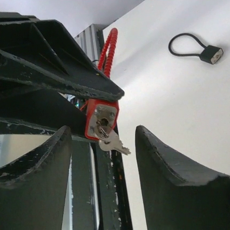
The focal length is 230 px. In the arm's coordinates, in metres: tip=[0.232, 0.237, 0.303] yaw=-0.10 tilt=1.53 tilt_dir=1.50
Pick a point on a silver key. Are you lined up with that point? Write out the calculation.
Silver key: pixel (114, 144)
Where the gripper would land, going straight down: (224, 208)
Offset right in the image ≈ -0.007 m
Offset up in the image ≈ -0.001 m
Image right, in the arm's axes = (cos(yaw), sin(yaw)) = (cos(-0.10), sin(-0.10)) = (0.995, -0.100)
Image up, in the arm's axes = (-sin(yaw), cos(yaw)) = (0.100, 0.995)
Move = offset right * image right + offset up * image up = -0.007 * (0.995, -0.100) + (-0.001) * (0.100, 0.995) = (-0.007, 0.000) m
Target = tip + move = (0.232, 0.237) + (-0.007, 0.000) = (0.225, 0.237) m
Distance to move = sqrt((-0.007)^2 + 0.000^2) = 0.007 m
Lined up (within 0.02 m)? 0.007 < 0.02, so yes
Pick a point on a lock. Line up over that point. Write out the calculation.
Lock: pixel (102, 121)
Where the gripper would land, going straight down: (224, 208)
Offset right in the image ≈ -0.004 m
Offset up in the image ≈ 0.009 m
Image right, in the arm's axes = (cos(yaw), sin(yaw)) = (cos(-0.10), sin(-0.10)) = (0.995, -0.100)
Image up, in the arm's axes = (-sin(yaw), cos(yaw)) = (0.100, 0.995)
Move = offset right * image right + offset up * image up = -0.004 * (0.995, -0.100) + 0.009 * (0.100, 0.995) = (-0.003, 0.009) m
Target = tip + move = (0.232, 0.237) + (-0.003, 0.009) = (0.229, 0.246) m
Distance to move = sqrt((-0.003)^2 + 0.009^2) = 0.009 m
Already lined up (within 0.02 m)? 0.009 < 0.02, so yes
